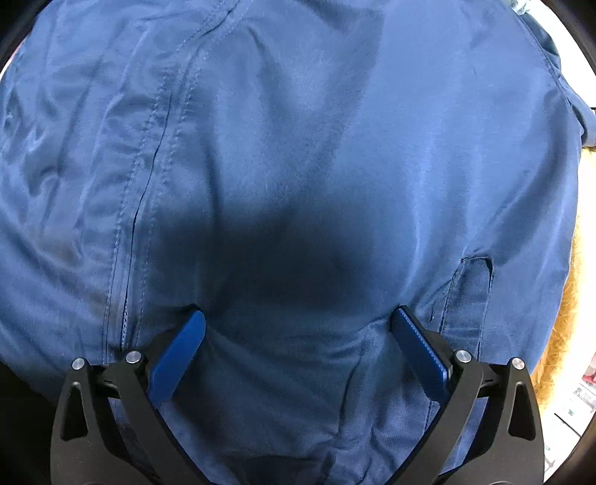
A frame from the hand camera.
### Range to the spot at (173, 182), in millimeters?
around 95 mm

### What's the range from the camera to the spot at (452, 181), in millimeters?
around 114 mm

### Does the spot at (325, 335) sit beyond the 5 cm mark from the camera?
yes

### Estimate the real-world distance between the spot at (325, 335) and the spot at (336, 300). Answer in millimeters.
around 21 mm

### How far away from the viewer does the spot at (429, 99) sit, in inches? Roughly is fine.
around 4 in

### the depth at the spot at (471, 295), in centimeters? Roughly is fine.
around 12 cm

